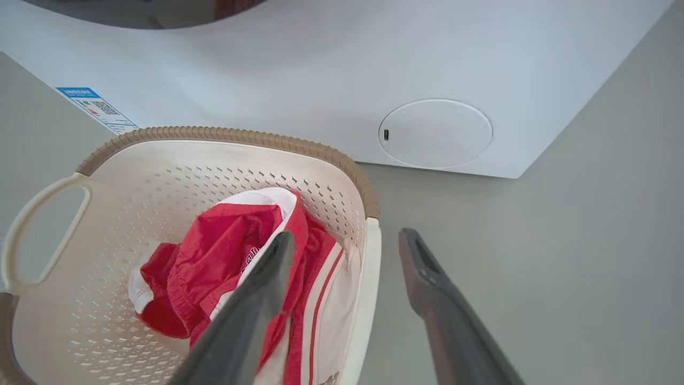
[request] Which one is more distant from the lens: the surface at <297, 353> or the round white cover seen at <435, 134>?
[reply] the round white cover seen at <435, 134>
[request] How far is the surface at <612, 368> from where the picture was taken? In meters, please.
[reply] 0.222 meters
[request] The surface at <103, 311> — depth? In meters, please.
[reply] 0.244 meters
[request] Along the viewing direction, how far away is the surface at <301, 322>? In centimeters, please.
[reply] 23.0 centimeters
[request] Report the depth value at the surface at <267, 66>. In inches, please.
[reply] 8.9 inches
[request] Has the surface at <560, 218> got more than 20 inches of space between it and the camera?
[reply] nope
